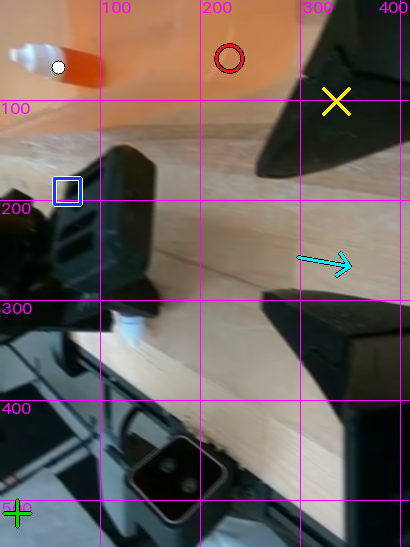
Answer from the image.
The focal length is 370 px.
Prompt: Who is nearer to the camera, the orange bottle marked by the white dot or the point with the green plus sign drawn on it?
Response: the orange bottle marked by the white dot

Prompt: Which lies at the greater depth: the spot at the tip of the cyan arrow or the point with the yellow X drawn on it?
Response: the spot at the tip of the cyan arrow

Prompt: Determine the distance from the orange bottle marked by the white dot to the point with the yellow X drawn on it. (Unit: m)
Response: 0.187m

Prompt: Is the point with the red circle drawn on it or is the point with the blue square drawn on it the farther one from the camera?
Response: the point with the blue square drawn on it

